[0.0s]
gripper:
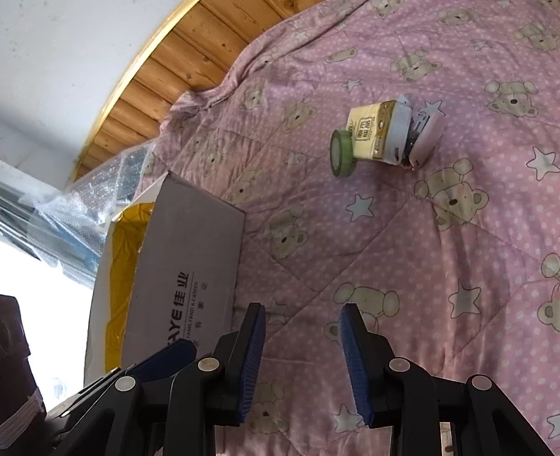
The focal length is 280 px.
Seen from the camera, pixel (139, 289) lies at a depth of 23.7 centimeters.
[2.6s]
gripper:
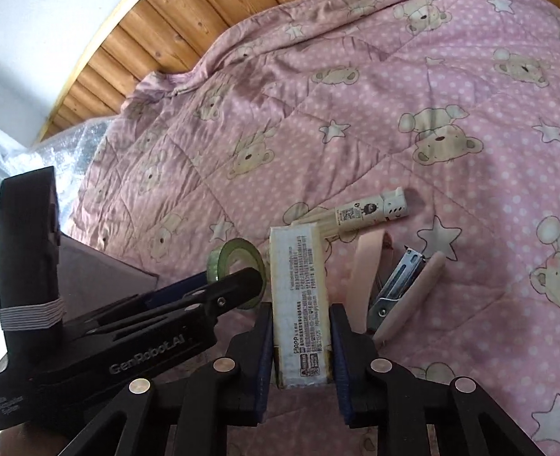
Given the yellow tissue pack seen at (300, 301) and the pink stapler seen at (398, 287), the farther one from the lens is the pink stapler.
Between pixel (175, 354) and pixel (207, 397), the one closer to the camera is pixel (207, 397).
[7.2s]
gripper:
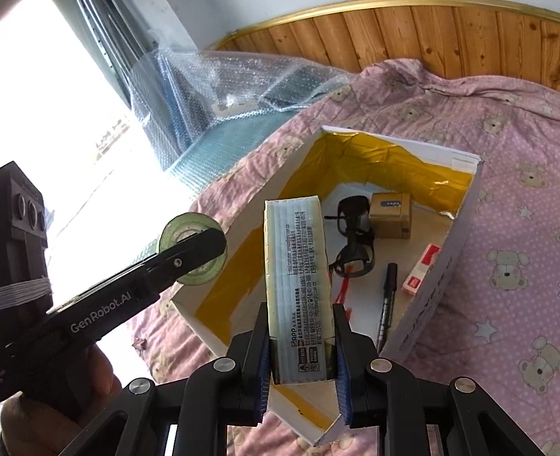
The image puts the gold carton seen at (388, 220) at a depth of 33.2 centimeters.
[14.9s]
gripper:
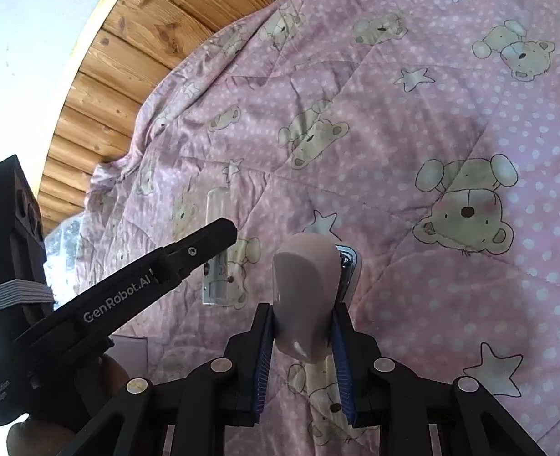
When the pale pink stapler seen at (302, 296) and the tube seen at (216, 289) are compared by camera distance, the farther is the tube.
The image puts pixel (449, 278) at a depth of 11.4 centimeters.
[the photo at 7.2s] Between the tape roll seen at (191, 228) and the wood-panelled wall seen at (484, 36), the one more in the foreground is the tape roll.
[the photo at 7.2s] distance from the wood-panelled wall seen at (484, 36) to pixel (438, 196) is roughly 38.6 centimeters
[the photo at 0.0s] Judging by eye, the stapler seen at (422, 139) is 21.5 centimeters from the camera.
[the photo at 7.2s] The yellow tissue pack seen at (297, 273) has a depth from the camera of 10.4 centimeters.
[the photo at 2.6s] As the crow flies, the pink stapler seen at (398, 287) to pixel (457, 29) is 26.1 centimeters.
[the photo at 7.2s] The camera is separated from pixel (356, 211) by 39.0 centimeters.
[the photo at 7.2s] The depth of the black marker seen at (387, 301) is 30.1 centimeters.
